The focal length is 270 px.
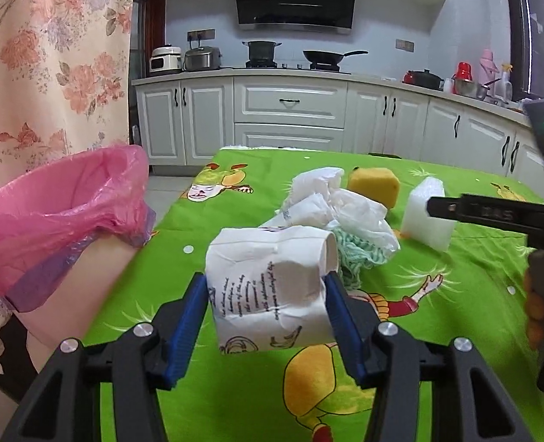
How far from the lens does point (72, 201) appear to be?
1.057ft

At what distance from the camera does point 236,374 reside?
0.152 meters

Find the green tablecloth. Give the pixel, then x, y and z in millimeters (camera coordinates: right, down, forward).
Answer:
(233, 412), at (-22, 115, 128)

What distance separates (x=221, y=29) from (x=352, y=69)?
1.154 metres

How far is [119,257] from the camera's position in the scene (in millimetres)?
219

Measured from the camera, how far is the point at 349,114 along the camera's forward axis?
158.8 centimetres

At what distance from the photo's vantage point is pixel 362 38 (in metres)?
1.723

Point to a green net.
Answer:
[357, 257]

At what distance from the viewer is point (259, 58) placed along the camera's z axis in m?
1.655

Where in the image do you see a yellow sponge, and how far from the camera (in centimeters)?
(375, 186), 29.8 centimeters

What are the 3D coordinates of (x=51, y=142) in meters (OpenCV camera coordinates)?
(-0.388, -0.136, 0.332)

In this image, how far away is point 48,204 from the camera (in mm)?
294

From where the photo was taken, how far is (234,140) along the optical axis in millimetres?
1768

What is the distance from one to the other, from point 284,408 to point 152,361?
0.107m

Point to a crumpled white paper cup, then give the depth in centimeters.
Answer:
(270, 285), 10.5 centimeters

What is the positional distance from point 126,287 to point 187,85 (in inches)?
69.11

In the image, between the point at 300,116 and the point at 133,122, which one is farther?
the point at 133,122

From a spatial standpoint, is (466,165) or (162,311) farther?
(466,165)

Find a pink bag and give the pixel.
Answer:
(51,213)

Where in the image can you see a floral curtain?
(22, 58)

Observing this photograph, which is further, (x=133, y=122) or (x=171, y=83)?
(x=133, y=122)

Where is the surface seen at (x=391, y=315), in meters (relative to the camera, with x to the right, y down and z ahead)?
(0.096, 0.077, 0.189)

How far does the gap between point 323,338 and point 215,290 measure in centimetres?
5.2
